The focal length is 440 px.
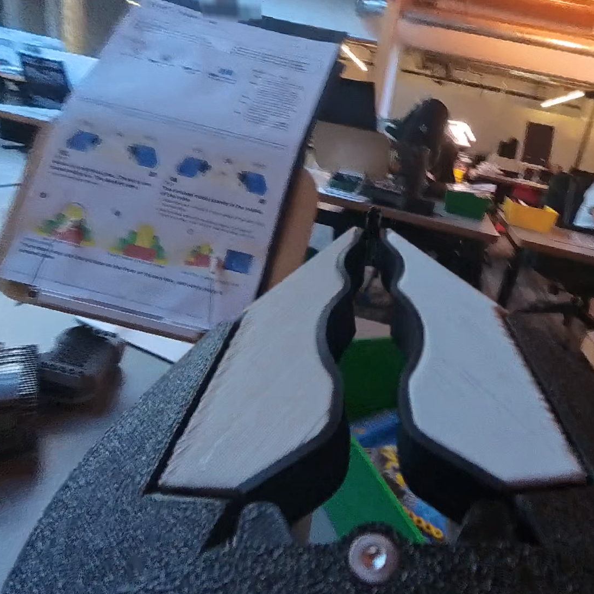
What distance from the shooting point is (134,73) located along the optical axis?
1.909ft

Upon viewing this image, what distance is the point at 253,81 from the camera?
0.572m

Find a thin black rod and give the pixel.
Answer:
(370, 220)

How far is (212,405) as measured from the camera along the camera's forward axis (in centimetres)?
8.0

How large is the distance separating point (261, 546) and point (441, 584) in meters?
0.022

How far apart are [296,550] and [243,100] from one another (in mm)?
580

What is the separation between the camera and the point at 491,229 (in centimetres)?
173.8

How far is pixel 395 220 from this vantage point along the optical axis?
6.040 feet

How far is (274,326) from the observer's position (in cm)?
9.6

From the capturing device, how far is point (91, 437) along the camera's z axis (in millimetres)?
449

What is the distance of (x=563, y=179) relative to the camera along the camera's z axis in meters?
2.365

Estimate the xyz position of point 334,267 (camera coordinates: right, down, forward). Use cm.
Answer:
(1.1, -0.8, 11.3)

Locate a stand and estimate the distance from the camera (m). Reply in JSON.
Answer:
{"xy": [292, 235], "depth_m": 0.517}

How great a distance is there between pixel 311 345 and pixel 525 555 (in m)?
0.051

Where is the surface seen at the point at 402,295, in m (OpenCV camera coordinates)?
(0.026, -0.001, 0.100)

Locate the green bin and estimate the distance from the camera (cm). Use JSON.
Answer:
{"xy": [371, 371], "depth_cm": 48.3}

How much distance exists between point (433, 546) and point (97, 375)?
482 millimetres
